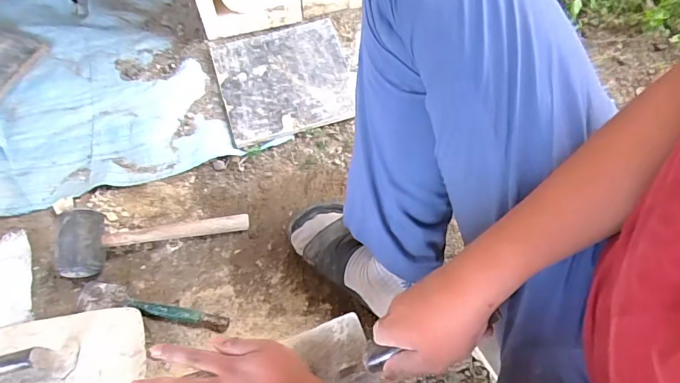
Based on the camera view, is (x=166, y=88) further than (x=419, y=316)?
Yes

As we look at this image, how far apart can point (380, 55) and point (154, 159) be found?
1.677ft

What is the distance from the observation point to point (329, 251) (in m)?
0.64

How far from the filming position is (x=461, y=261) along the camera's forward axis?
0.35 m

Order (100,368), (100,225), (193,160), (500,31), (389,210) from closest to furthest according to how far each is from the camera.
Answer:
(500,31) < (389,210) < (100,368) < (100,225) < (193,160)

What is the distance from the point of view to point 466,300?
33.9 centimetres

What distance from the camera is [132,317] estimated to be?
0.63 meters

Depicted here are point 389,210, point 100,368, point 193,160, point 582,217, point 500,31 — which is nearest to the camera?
point 582,217

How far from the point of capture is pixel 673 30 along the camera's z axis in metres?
0.97

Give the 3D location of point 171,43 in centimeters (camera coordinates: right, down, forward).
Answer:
(-34.5, -30.3, 88.0)

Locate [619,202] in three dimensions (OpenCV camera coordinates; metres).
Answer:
(0.195, 0.008, 0.300)

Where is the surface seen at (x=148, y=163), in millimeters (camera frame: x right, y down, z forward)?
(-346, -50, 777)

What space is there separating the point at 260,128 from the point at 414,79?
1.337 ft

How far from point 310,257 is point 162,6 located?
66.3cm

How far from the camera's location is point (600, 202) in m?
0.30

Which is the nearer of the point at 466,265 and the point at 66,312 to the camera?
the point at 466,265

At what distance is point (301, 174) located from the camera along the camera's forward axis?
2.540ft

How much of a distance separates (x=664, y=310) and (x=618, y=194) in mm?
129

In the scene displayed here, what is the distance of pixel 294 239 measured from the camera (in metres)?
0.69

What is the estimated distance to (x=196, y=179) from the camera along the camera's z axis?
2.510 ft

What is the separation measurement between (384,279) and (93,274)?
44.9cm

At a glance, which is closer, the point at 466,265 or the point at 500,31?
the point at 466,265

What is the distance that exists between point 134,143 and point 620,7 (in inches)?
42.89
